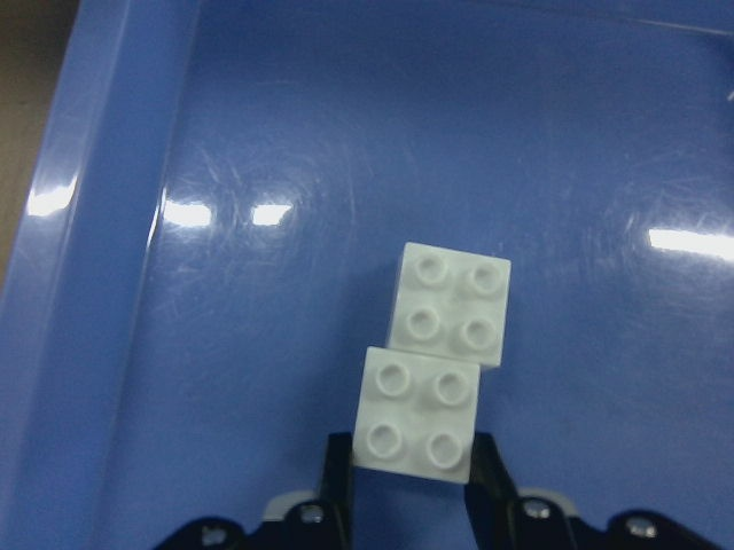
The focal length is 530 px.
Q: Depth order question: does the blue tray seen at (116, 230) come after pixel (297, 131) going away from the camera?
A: No
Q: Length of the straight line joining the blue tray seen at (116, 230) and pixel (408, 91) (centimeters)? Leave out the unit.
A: 10.9
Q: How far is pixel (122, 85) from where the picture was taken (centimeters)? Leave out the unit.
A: 15.8
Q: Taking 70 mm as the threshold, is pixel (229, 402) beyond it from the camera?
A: Yes
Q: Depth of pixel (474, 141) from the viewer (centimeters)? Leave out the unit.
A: 18.8
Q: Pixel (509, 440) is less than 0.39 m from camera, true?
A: Yes
